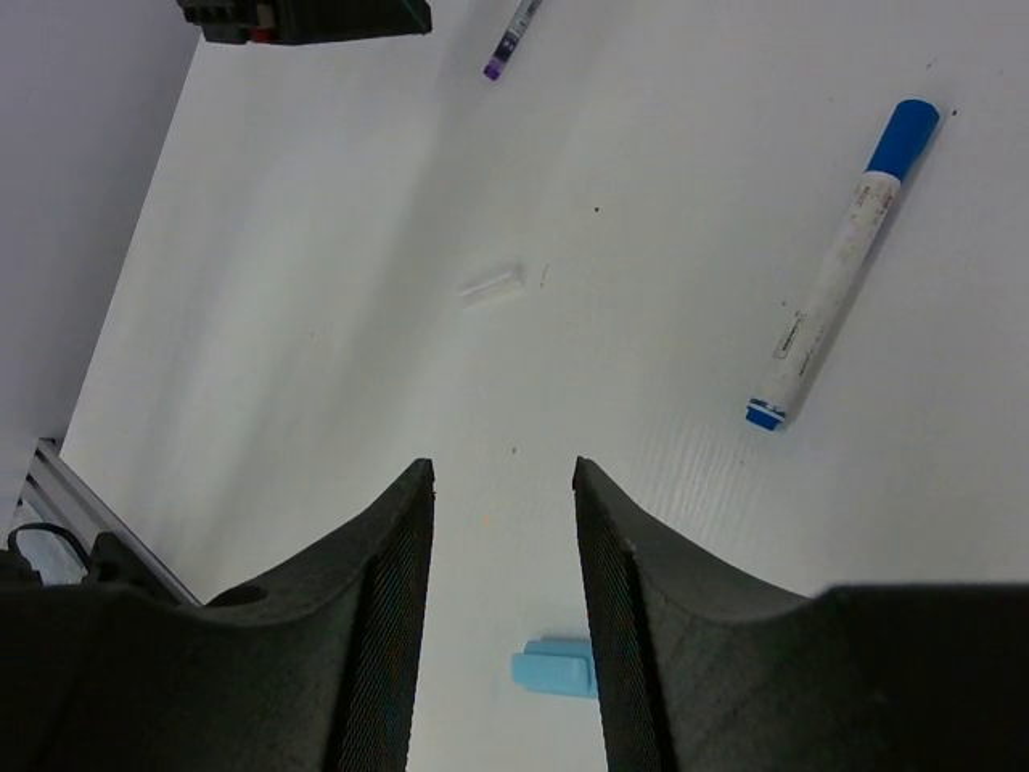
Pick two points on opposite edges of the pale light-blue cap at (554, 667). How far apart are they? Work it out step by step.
Physical size ≈ 2.5 cm
Opposite edges: (554, 637), (554, 693)
Apparent size = 693 − 637 = 56 px
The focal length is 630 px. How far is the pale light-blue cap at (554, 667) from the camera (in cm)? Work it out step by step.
Distance = focal length × physical size ÷ apparent size = 630 × 2.5 ÷ 56 = 28.1 cm
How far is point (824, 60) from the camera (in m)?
0.284
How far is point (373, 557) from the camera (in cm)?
8.9
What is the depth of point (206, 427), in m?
0.514
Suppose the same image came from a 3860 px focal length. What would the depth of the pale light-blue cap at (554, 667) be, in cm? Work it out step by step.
Distance = focal length × physical size ÷ apparent size = 3860 × 2.5 ÷ 56 = 172.3 cm
